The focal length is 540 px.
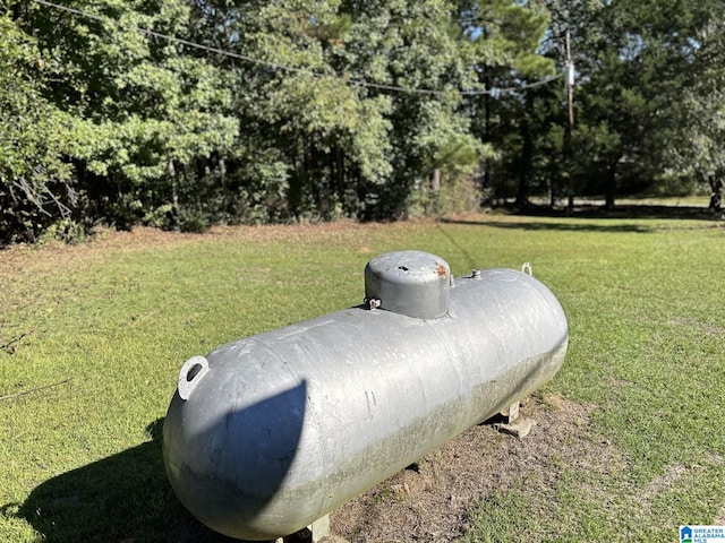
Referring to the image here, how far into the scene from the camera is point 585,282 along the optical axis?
9891 mm

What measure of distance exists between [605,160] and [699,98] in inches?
345

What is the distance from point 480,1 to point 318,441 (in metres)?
24.2

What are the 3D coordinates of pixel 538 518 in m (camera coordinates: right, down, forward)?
(1.12, 1.58, 3.47)

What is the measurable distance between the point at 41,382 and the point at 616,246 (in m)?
13.6

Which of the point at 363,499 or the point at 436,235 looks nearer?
the point at 363,499

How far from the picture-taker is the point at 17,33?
1004 cm

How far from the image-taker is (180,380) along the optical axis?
265 centimetres

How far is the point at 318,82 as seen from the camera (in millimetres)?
15953

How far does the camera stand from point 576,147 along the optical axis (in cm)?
2427

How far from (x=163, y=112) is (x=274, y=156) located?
478cm

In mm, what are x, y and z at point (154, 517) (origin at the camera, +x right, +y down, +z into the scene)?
(-1336, 1583, 3496)

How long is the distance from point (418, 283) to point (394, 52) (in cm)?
1687

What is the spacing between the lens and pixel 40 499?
146 inches

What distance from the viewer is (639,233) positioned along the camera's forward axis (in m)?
17.2

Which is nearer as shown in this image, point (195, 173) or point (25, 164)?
point (25, 164)

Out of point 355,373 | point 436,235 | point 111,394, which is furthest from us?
point 436,235

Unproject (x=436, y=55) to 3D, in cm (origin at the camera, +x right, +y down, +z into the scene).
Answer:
(255, -741, 1867)

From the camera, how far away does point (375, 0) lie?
1838cm

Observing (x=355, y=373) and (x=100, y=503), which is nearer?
(x=355, y=373)

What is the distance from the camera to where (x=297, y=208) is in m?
19.5

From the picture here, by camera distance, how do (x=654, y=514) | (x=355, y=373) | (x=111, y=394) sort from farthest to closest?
1. (x=111, y=394)
2. (x=654, y=514)
3. (x=355, y=373)

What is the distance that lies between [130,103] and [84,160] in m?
1.91
